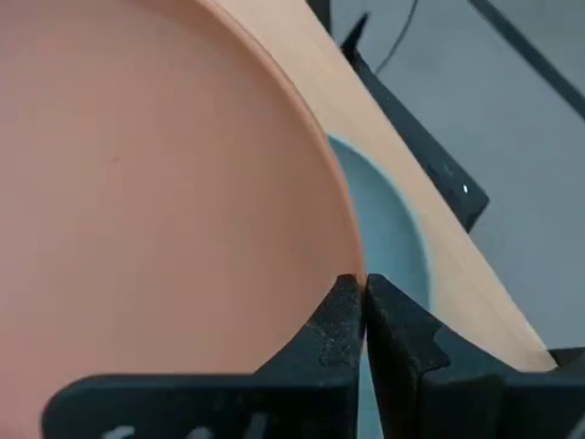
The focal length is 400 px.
larger camera distance the point at (351, 349) or the light blue plate located at (390, 238) - the light blue plate located at (390, 238)
camera-to-point at (140, 118) distance - 14 cm
distance from camera to the point at (549, 231) - 107 cm
distance camera to the point at (546, 65) - 125 cm
the point at (149, 351) distance to camera - 16 cm
estimated depth of the point at (491, 29) - 132 cm
